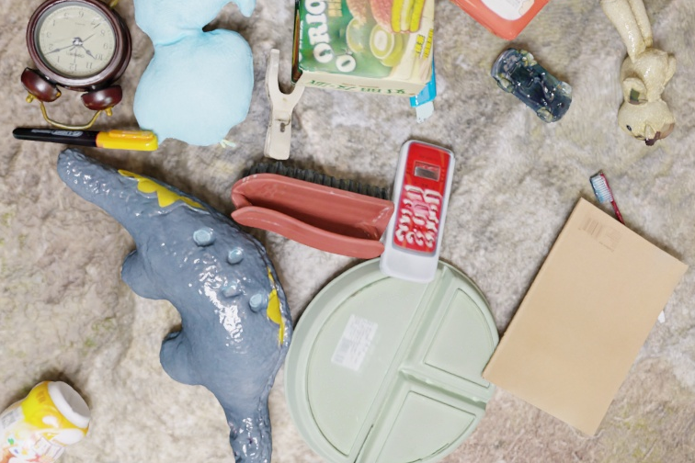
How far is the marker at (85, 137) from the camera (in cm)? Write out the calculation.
Opposite edges: (13, 136), (158, 141)
Physical size across the view ≈ 12.5 cm
Size in pixels = √((158 − 13)² + (141 − 136)²) = 145 px
Focal length ≈ 840 px
Distance from the camera = focal length × physical size / size in pixels = 840 × 12.5 / 145 = 72.4 cm
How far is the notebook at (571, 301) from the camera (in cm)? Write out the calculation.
Opposite edges: (633, 232), (535, 407)
Physical size across the view ≈ 20.9 cm
Size in pixels = √((633 − 535)² + (407 − 232)²) = 201 px
Distance from the camera = focal length × physical size / size in pixels = 840 × 20.9 / 201 = 87.3 cm
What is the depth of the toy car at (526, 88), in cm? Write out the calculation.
Opposite edges: (498, 57), (568, 110)
Physical size across the view ≈ 8.7 cm
Size in pixels = √((568 − 498)² + (110 − 57)²) = 88 px
Distance from the camera = focal length × physical size / size in pixels = 840 × 8.7 / 88 = 83.0 cm
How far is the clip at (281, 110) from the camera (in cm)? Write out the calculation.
Opposite edges: (279, 49), (276, 160)
Physical size across the view ≈ 10.1 cm
Size in pixels = √((279 − 276)² + (160 − 49)²) = 111 px
Distance from the camera = focal length × physical size / size in pixels = 840 × 10.1 / 111 = 76.4 cm
